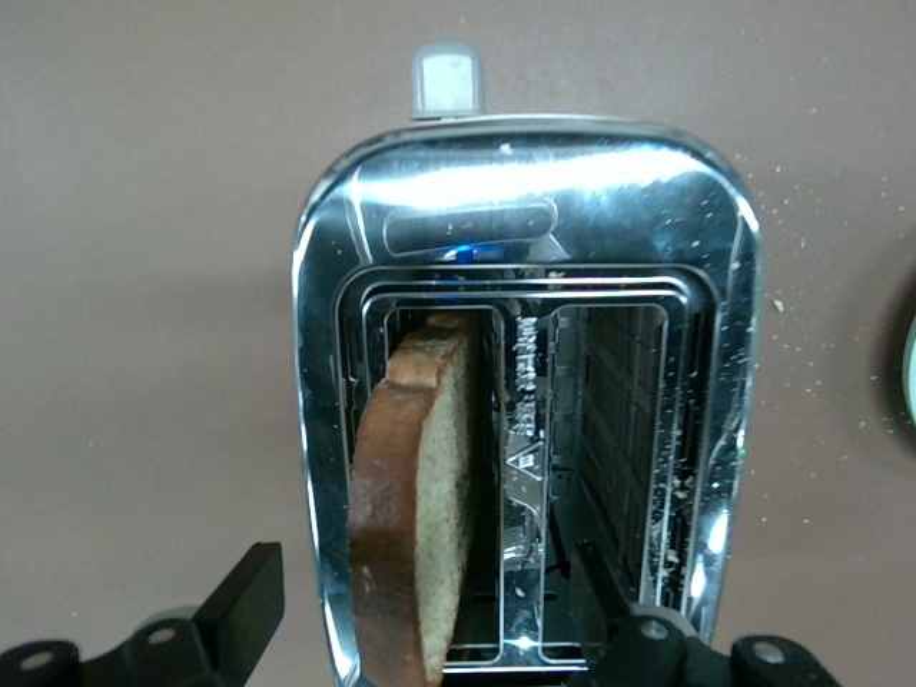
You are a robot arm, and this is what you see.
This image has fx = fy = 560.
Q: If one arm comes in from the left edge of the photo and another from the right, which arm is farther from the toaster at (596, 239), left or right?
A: left
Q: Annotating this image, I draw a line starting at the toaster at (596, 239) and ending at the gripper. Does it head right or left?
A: left
